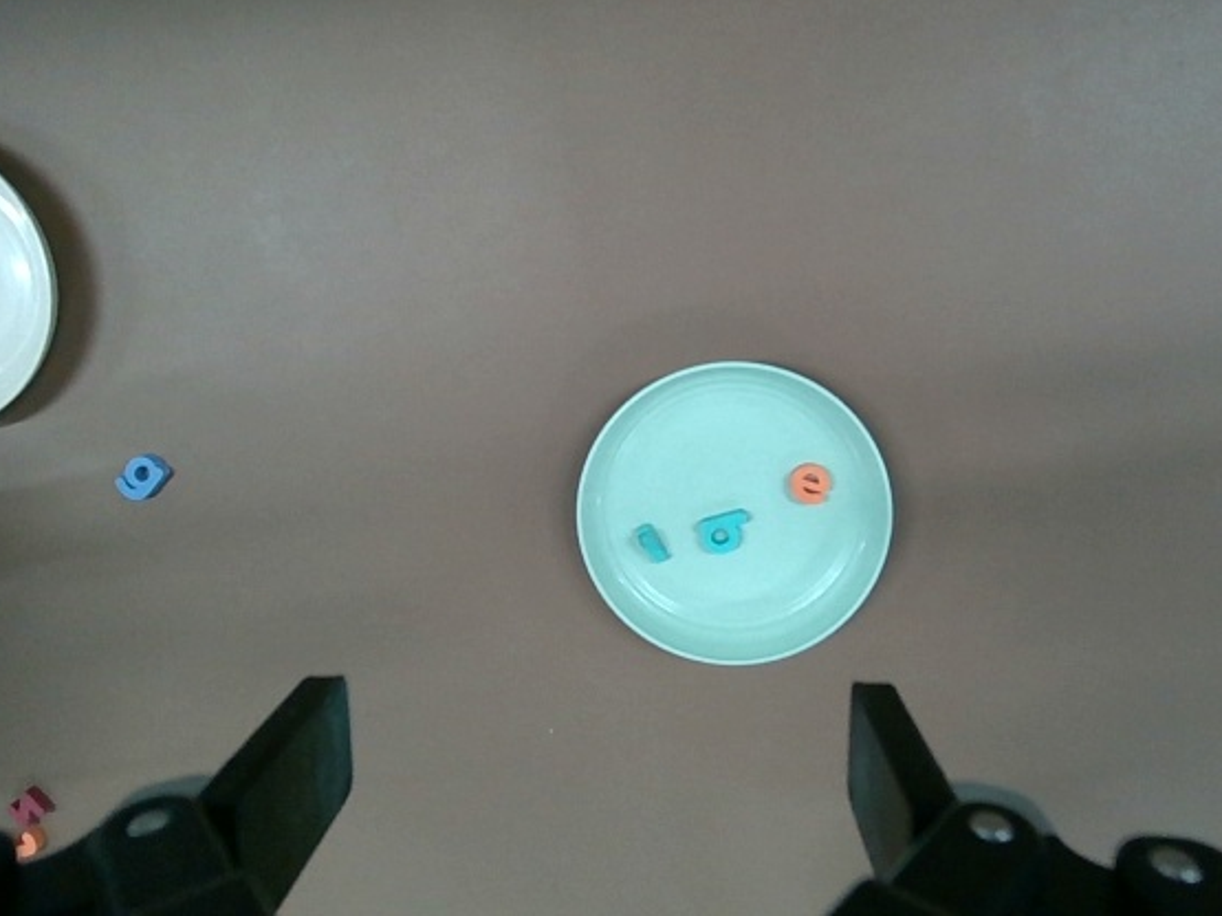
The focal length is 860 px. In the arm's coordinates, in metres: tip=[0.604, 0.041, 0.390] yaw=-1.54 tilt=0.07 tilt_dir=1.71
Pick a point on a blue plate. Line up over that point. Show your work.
Blue plate: pixel (734, 562)
Going straight down, the gripper lands at: (683, 410)
Offset right in the image ≈ 0.033 m
Offset up in the image ≈ -0.102 m
Image right, in the arm's axes = (cos(yaw), sin(yaw)) = (cos(-1.54), sin(-1.54)) = (0.031, -1.000)
Image up, in the arm's axes = (-sin(yaw), cos(yaw)) = (1.000, 0.031)
Move = offset right × image right + offset up × image up = 0.033 × (0.031, -1.000) + (-0.102) × (1.000, 0.031) = (-0.101, -0.036) m
Target = tip + move = (0.604, 0.041) + (-0.101, -0.036) = (0.503, 0.005) m
Distance to move = √((-0.101)² + (-0.036)²) = 0.107 m
Lined up before the move (within 0.02 m)? 0.107 ≥ 0.02, so no
